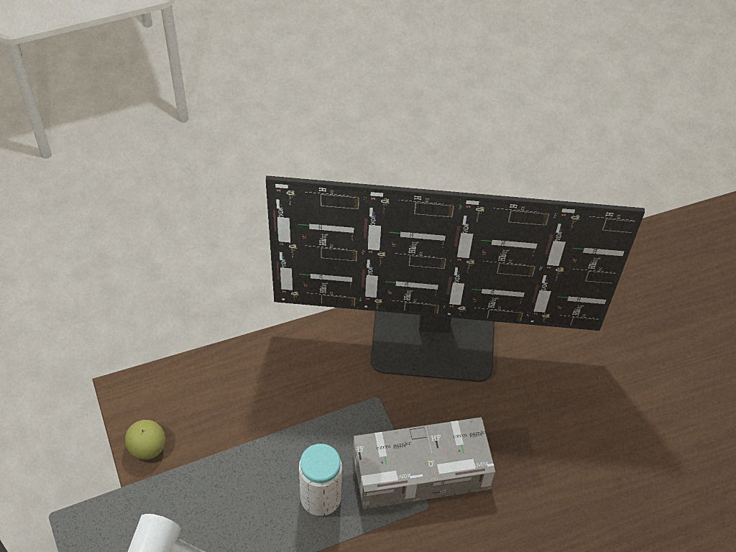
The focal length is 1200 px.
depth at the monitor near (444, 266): 198 cm.
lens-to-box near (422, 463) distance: 197 cm.
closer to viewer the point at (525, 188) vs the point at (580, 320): The point at (580, 320).
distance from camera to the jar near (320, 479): 187 cm.
